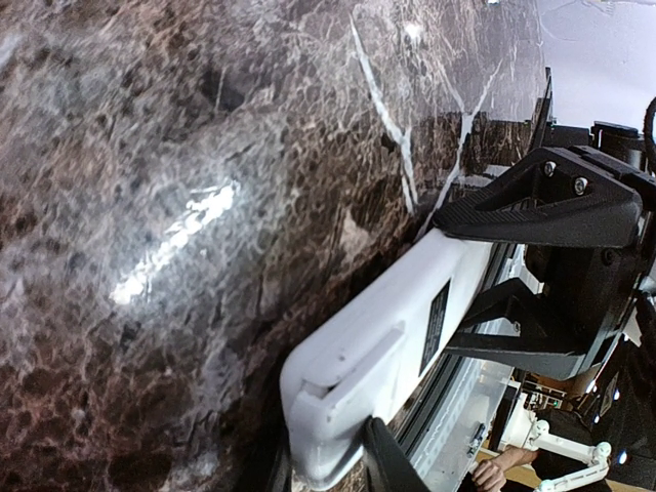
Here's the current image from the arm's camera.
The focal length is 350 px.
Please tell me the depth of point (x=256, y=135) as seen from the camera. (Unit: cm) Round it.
Approximately 7 centimetres.
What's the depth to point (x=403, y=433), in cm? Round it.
Its depth is about 18 centimetres.
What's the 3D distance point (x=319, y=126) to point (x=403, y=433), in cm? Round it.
Roughly 17 centimetres in a straight line.
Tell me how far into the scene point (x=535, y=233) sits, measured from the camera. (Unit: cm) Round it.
Maybe 11 centimetres.
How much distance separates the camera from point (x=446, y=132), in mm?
Looks like 141 millimetres.
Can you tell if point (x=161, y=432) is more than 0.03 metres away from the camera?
yep
